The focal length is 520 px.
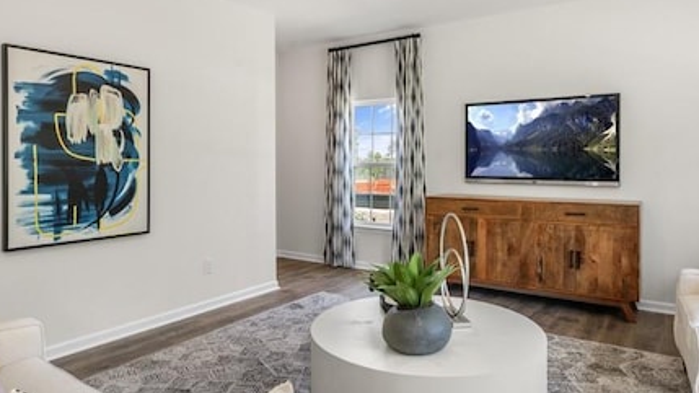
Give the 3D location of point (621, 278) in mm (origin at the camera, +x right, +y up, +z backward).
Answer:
(2043, -613, -3916)

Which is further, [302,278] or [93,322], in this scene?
[302,278]

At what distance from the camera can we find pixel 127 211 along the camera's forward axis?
11.9 ft

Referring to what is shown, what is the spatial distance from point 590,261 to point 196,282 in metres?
3.08

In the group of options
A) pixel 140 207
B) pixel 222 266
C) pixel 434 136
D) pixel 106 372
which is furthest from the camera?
pixel 434 136

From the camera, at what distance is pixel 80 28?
333 centimetres

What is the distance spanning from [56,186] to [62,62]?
76 centimetres

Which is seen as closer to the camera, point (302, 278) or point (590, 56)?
point (590, 56)

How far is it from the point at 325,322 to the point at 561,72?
10.7ft

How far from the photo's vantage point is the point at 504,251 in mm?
4433

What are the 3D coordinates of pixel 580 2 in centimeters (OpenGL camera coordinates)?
(195, 163, -443)

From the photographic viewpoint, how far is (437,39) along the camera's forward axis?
5.21 m

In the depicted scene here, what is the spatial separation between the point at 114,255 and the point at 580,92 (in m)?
3.91

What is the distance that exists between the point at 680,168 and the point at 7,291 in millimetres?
4746

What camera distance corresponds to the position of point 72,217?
3.30 m

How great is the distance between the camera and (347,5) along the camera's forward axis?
4.53 m

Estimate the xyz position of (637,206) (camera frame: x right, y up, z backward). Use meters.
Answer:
(2.14, -0.07, -3.88)

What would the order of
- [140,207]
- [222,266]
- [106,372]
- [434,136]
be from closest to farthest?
[106,372] → [140,207] → [222,266] → [434,136]

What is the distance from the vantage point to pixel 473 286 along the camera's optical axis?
4749 millimetres

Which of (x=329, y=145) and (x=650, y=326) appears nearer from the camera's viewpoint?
(x=650, y=326)

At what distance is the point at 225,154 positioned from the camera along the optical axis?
4.35 m

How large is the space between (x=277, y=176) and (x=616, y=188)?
3.83m

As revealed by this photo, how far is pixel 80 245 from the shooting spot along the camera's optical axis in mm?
3373
